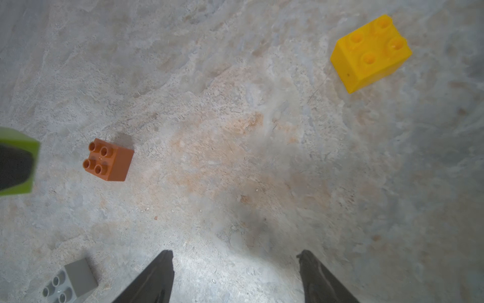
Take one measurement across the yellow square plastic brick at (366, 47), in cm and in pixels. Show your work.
Real size: about 3.5 cm
Edges: (356, 29), (383, 77)
Apparent size = sqrt((383 - 356)^2 + (77 - 29)^2) = 55 px
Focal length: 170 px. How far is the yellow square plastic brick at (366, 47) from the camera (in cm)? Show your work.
Distance = focal length * real size / apparent size = 170 * 3.5 / 55 = 10.8 cm
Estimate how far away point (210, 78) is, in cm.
16.5
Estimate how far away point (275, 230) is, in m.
0.133
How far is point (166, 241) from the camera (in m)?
0.157
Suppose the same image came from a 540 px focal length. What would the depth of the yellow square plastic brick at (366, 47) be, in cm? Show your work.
Distance = focal length * real size / apparent size = 540 * 3.5 / 55 = 34.4 cm
